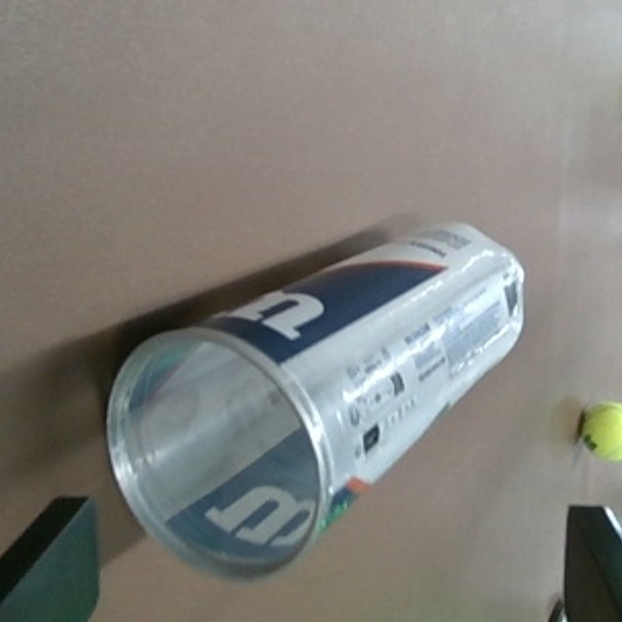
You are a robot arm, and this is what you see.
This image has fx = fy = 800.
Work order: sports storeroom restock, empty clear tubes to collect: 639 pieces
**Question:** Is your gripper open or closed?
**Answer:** Open

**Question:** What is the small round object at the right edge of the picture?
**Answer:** A tennis ball

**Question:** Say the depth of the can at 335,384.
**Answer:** 23.6 cm

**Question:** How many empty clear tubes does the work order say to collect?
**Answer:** 639 pieces

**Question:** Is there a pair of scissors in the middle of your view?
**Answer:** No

